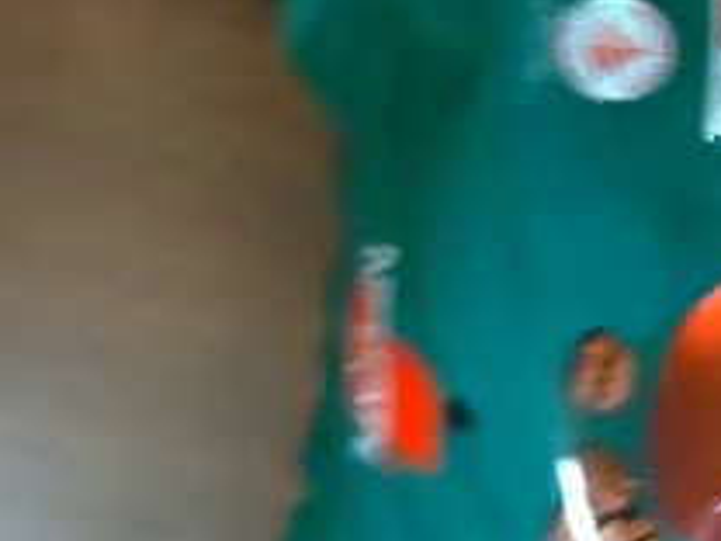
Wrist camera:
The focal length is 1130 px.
Relative to the camera, the spot at (x=421, y=164) sits at a depth of 17.4 cm.
In camera coordinates, the spot at (x=67, y=22) has a depth of 23.6 cm.
Out of the spot at (x=178, y=535) and the spot at (x=622, y=133), closest to the camera is the spot at (x=622, y=133).
Looking at the spot at (x=60, y=105) and the spot at (x=497, y=133), what sits nearer the lens is the spot at (x=497, y=133).
The spot at (x=161, y=168) appears at a camera distance of 24.0 cm.
The spot at (x=622, y=133) lies at a distance from the spot at (x=497, y=133) of about 1.8 cm.
